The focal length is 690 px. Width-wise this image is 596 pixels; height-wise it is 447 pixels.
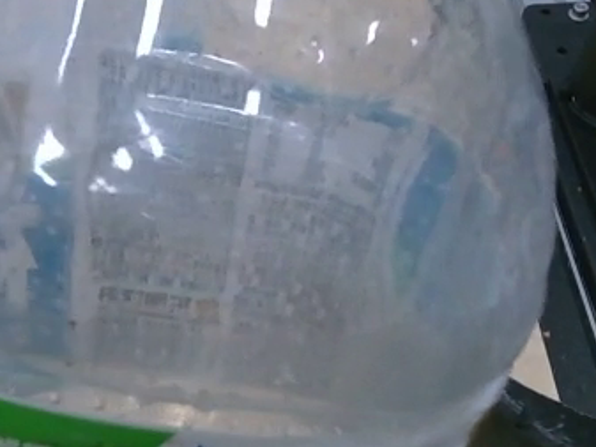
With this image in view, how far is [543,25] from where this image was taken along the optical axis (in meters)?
0.473

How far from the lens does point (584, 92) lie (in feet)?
1.355

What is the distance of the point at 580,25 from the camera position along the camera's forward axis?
0.470 m

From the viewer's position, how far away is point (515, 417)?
9.6cm

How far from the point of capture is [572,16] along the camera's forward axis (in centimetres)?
47.6

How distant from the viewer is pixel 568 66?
444mm

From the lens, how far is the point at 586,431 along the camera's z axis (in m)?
0.088

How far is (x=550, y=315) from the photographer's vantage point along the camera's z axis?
1.168 feet
